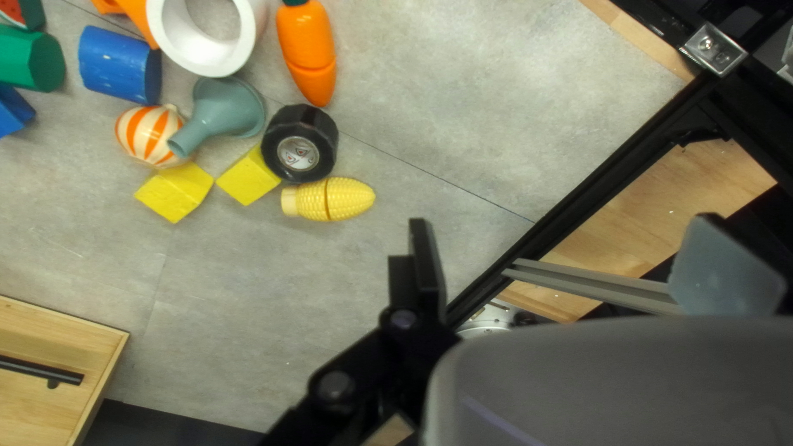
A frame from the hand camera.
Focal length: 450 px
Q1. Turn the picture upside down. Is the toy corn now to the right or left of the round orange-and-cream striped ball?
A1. Left.

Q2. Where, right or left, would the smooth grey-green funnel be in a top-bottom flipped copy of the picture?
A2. Left.

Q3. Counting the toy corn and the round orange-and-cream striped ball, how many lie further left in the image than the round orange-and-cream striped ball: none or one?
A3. None.

